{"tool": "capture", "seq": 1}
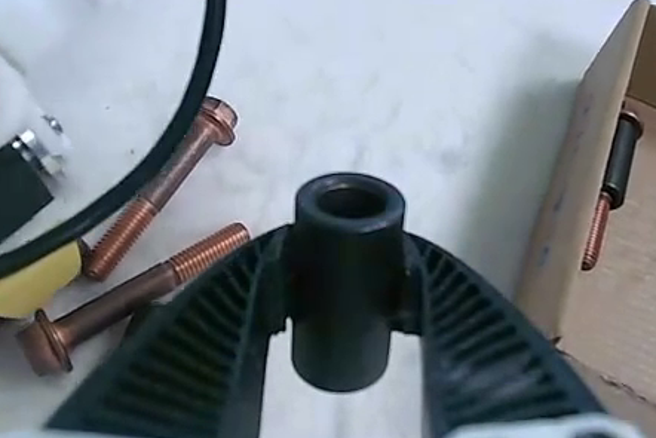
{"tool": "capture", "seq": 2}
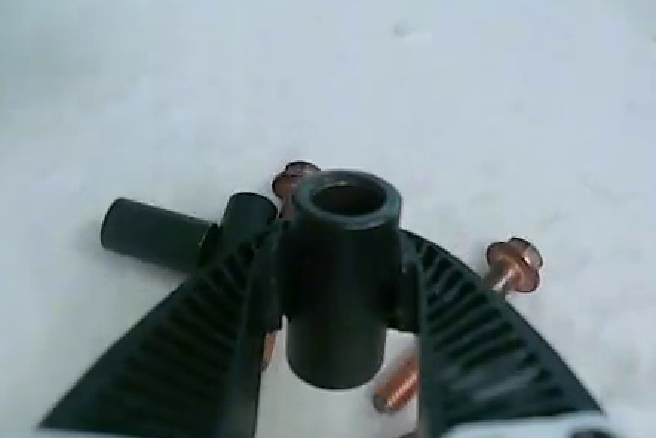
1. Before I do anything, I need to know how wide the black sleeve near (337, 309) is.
2.4 cm
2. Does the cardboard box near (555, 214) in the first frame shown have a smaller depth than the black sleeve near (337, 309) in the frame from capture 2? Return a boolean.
false
